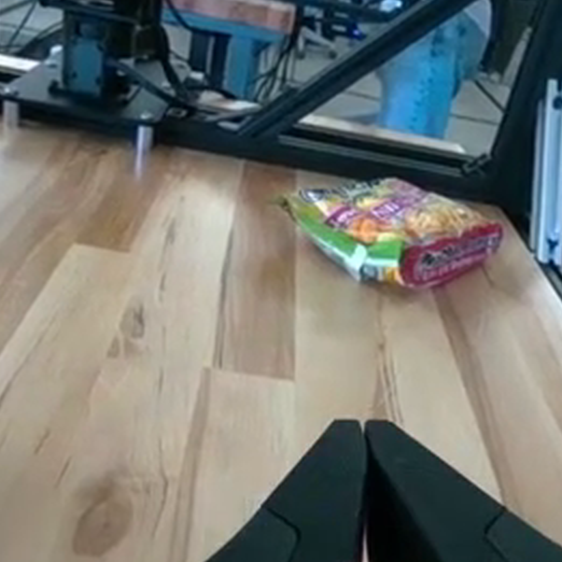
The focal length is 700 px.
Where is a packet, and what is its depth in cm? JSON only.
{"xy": [403, 237], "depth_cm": 41.5}
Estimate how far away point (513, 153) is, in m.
0.58
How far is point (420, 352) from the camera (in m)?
0.38
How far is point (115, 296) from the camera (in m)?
0.37
